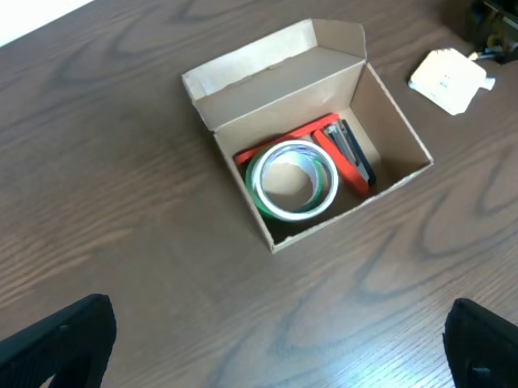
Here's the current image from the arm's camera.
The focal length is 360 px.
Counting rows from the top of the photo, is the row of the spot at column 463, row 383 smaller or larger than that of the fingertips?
larger
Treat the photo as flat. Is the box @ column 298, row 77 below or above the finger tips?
above
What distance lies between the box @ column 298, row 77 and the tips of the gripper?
37.3cm
